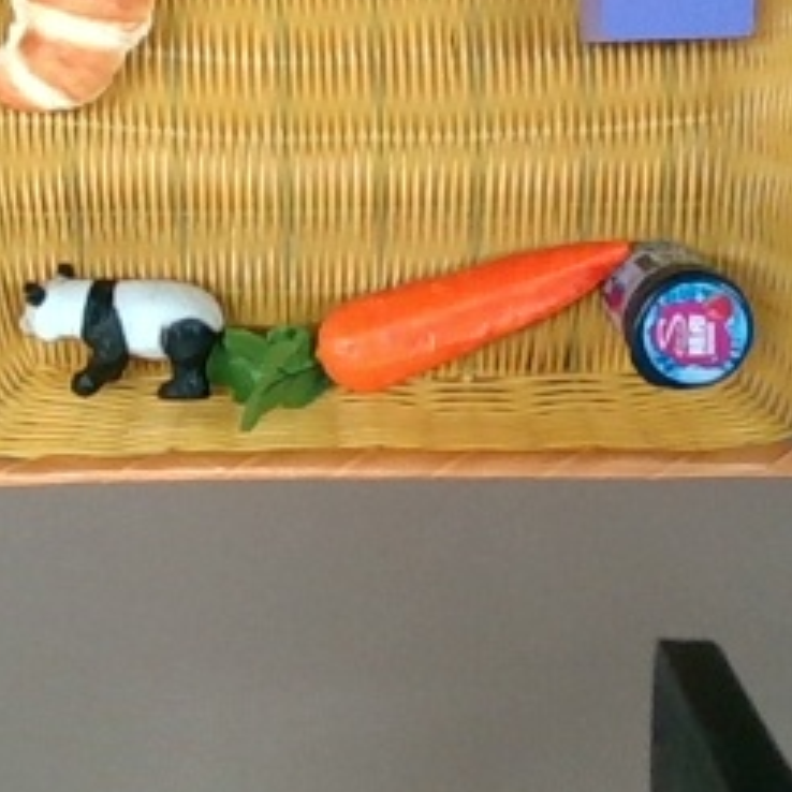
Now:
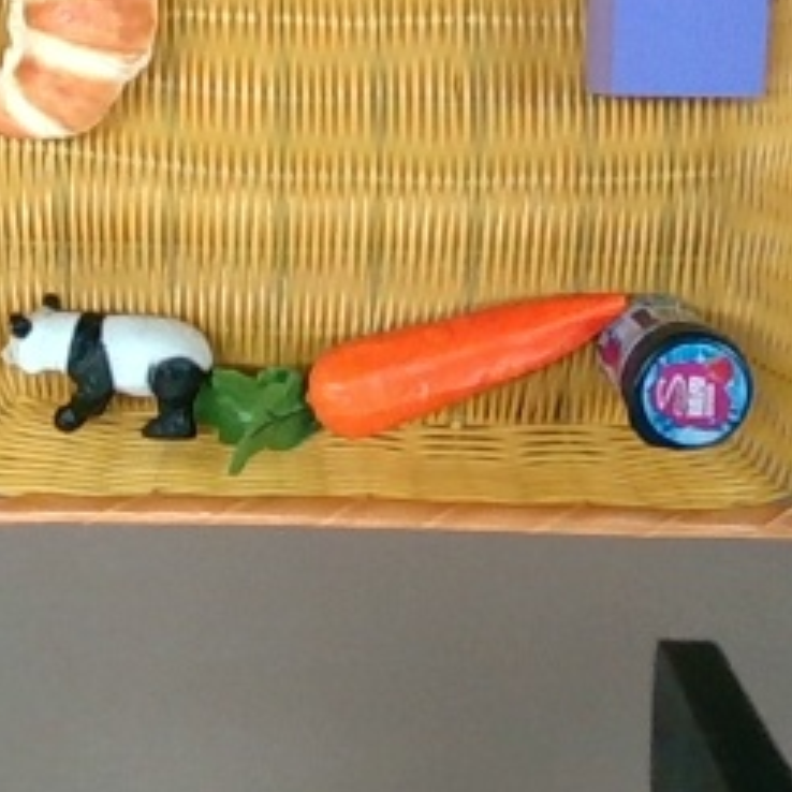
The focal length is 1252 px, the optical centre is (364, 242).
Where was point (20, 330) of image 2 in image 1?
[36, 297]
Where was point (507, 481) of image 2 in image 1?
[517, 429]
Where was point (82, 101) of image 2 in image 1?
[84, 71]
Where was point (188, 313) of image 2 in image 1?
[198, 277]
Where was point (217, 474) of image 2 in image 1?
[230, 431]
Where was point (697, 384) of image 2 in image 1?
[697, 323]
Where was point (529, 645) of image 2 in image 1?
[549, 594]
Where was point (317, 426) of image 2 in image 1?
[329, 383]
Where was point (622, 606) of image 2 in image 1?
[635, 549]
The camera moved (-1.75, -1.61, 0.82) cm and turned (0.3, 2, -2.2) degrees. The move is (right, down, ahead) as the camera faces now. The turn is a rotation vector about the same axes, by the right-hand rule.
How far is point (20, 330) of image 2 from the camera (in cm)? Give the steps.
Match in image 1: (36, 297)
Lens distortion: small
Without the rotation = (36, 297) rotated by (-0.3, -2, 2.2) degrees = (-13, 291)
Disparity in y = 291 - 330 = -39 px
Pixels from centre = 291 - 242 = 49 px
Depth = (focal length · move down - pixels from centre · move ahead) / disparity = (1252 · (-1.61) - 49 · 0.82) / (-39) = (-2015.72 - 40.18) / (-39) = -2055.9 / (-39) = 52.7 cm
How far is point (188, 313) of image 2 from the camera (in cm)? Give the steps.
Match in image 1: (198, 277)
Lens distortion: small
Without the rotation = (198, 277) rotated by (-0.3, -2, 2.2) degrees = (152, 276)
Disparity in y = 276 - 313 = -37 px
Pixels from centre = 276 - 242 = 34 px
Depth = (focal length · move down - pixels from centre · move ahead) / disparity = (1252 · (-1.61) - 34 · 0.82) / (-37) = (-2015.72 - 27.88) / (-37) = -2043.6 / (-37) = 55.2 cm
